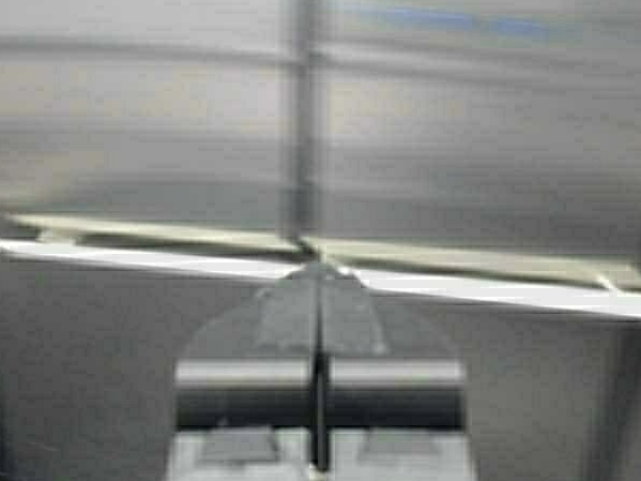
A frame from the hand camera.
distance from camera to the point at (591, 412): 1122 mm
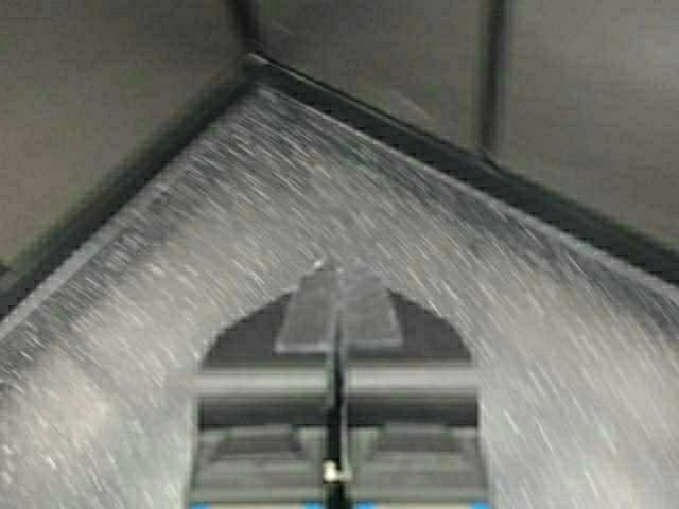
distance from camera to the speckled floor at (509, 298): 1076 mm
